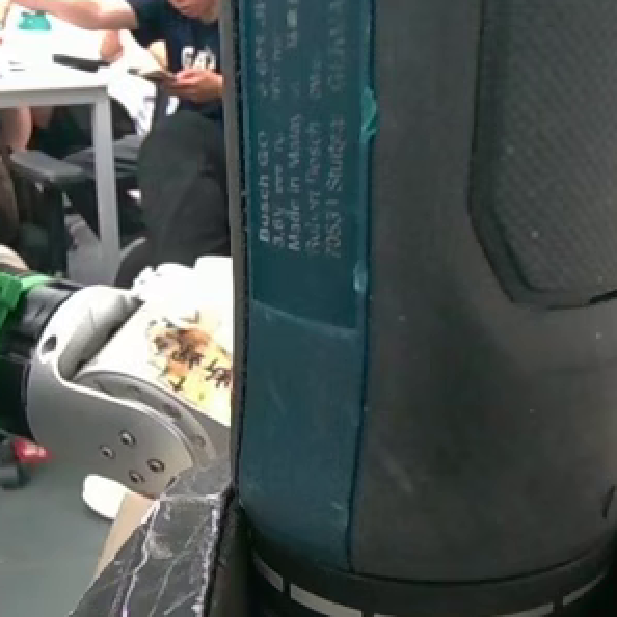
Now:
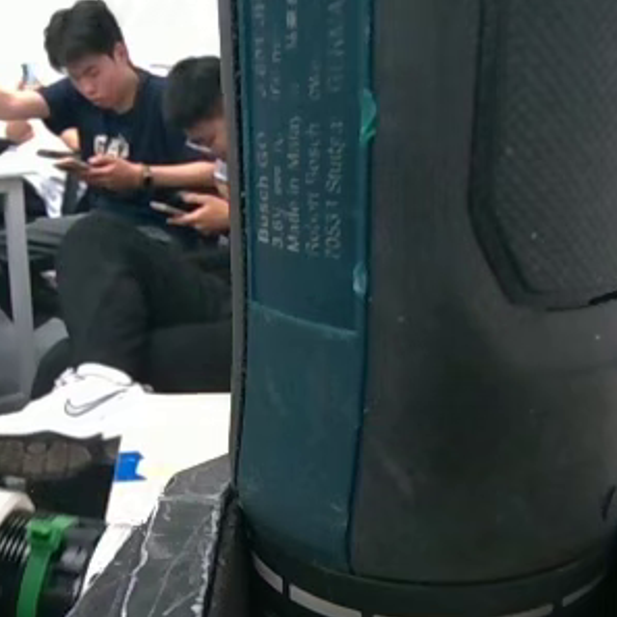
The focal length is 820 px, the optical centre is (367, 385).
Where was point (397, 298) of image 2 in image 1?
moved
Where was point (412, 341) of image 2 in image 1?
moved
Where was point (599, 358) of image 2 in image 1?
on the gripper
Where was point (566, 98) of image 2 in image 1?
on the gripper
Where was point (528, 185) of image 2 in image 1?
on the gripper
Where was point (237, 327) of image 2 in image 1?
on the gripper
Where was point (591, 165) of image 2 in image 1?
on the gripper
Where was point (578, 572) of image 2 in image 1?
on the gripper
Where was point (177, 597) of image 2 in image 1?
on the gripper
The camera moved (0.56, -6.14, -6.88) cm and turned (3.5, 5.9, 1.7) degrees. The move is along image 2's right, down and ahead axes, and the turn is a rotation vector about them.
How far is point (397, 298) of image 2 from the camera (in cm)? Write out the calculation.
Same point in image 1: it moved, so can't triangulate
Depth by eye ≈ 6.1 cm
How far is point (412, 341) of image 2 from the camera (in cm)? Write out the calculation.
Same point in image 1: it moved, so can't triangulate
Depth by eye ≈ 6.2 cm
